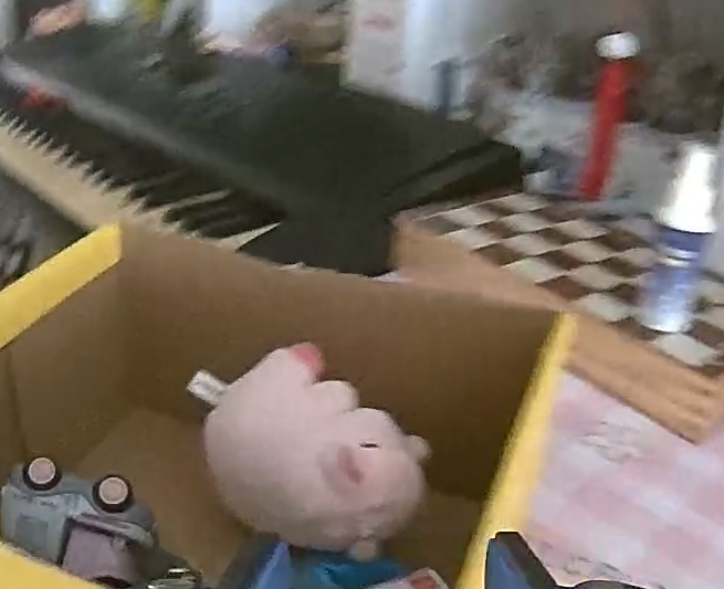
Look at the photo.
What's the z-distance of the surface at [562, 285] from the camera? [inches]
21.2 inches or so.
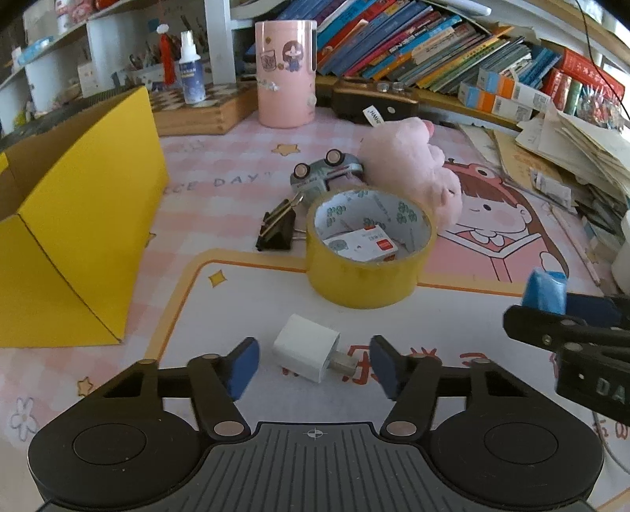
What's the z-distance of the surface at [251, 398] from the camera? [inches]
6.0 inches or so.
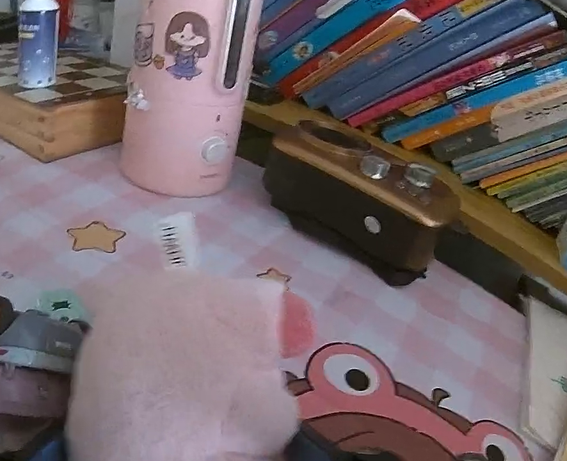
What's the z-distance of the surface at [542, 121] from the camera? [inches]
14.6 inches or so.
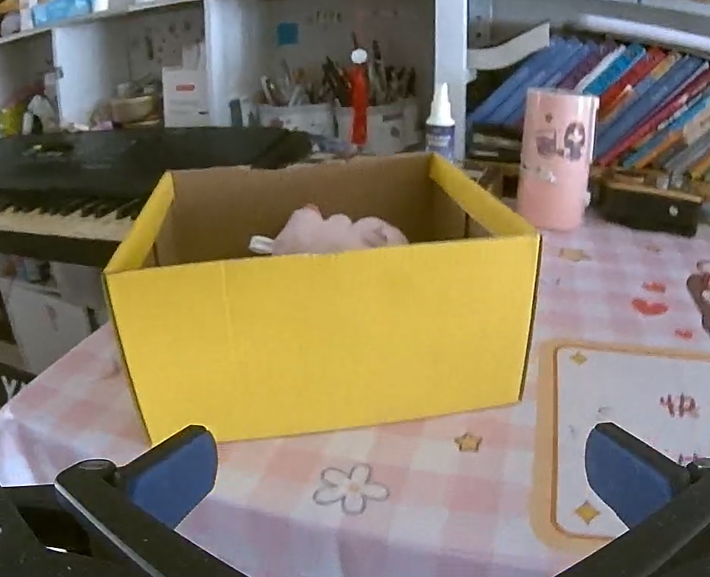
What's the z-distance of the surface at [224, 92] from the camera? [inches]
36.9 inches or so.
